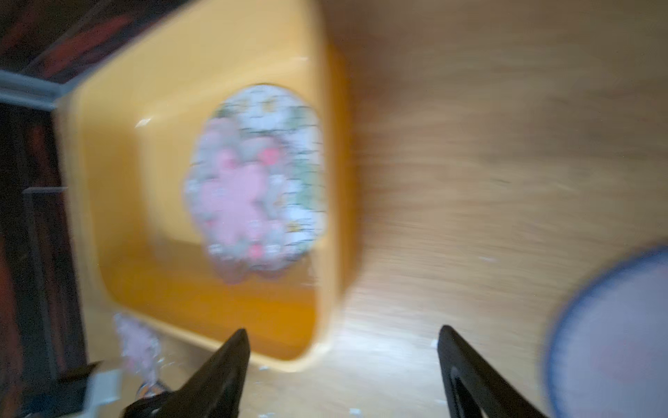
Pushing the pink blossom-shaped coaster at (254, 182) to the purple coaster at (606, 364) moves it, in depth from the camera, closer
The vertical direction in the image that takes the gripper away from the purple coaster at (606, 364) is up.
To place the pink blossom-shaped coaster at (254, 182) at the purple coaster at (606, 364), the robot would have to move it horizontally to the right in the image.
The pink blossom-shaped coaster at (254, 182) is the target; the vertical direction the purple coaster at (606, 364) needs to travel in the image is up.
